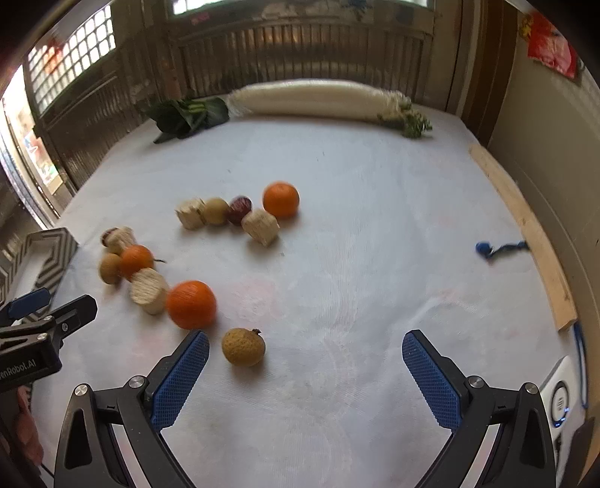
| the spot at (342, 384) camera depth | 0.127m. |
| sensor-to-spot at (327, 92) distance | 0.289m. |
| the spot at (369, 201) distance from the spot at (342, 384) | 0.166m. |
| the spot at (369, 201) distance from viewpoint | 0.212m. |
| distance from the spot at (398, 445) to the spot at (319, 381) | 0.069m. |
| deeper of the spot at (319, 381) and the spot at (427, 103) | The spot at (427, 103). |
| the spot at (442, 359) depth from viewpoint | 0.077m. |
